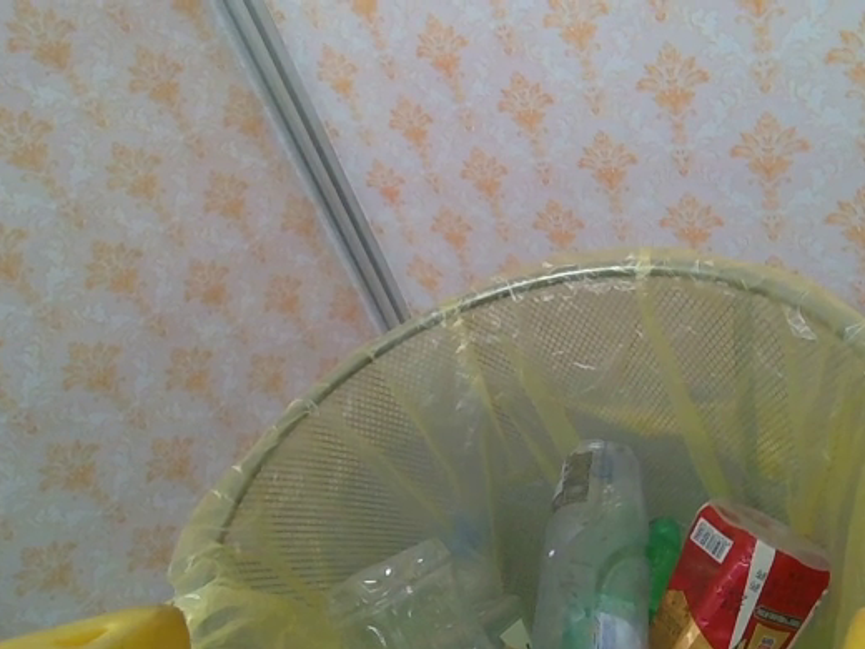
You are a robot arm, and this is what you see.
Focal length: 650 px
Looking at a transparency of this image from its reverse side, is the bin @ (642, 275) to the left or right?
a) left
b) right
a)
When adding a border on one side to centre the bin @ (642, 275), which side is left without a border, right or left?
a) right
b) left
b)
